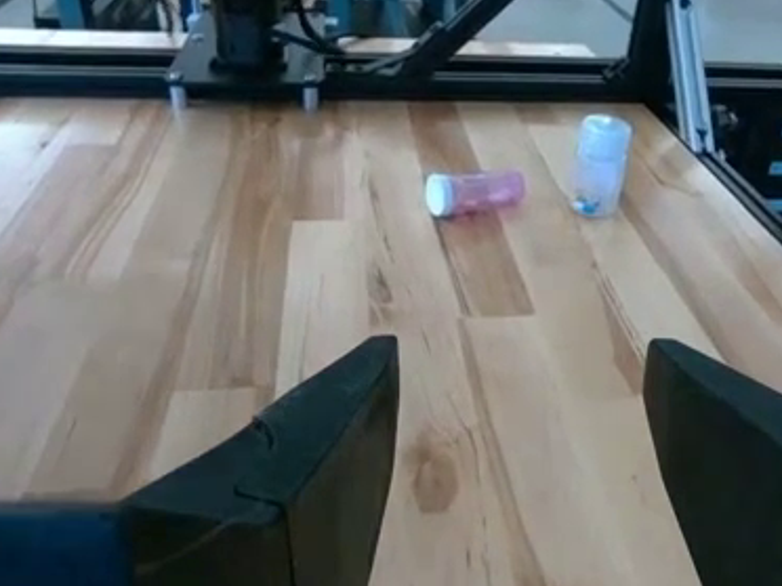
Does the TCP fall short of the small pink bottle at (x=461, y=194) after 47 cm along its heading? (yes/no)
no
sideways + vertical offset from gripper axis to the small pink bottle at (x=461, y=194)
left: 1.9 cm, down: 5.8 cm
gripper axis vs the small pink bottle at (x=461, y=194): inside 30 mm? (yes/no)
no
